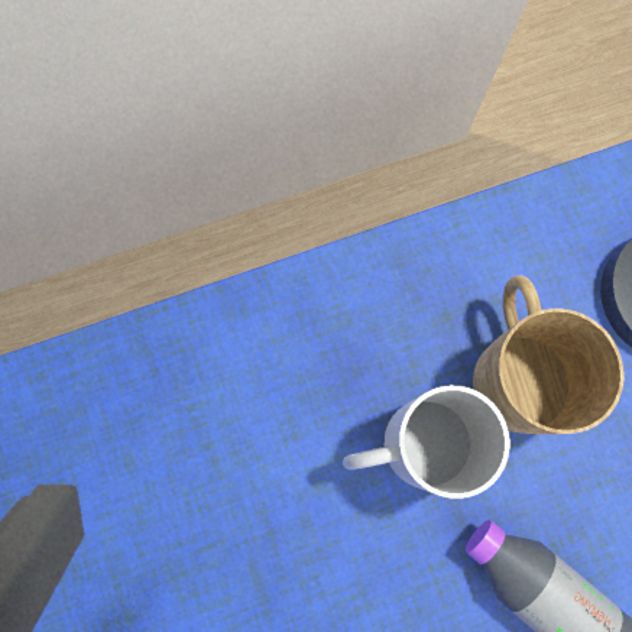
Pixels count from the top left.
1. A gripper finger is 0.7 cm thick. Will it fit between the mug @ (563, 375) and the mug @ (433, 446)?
Yep.
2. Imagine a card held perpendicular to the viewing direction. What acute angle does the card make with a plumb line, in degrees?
78 degrees.
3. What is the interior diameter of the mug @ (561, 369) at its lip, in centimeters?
8.2 cm.
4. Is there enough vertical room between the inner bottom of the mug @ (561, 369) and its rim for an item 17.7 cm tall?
Nope.
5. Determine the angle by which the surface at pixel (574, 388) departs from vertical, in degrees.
4 degrees.
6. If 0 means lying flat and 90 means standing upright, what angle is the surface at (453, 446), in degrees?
0 degrees.
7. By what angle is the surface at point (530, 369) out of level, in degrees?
0 degrees.
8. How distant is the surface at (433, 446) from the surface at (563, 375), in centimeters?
12.4 cm.
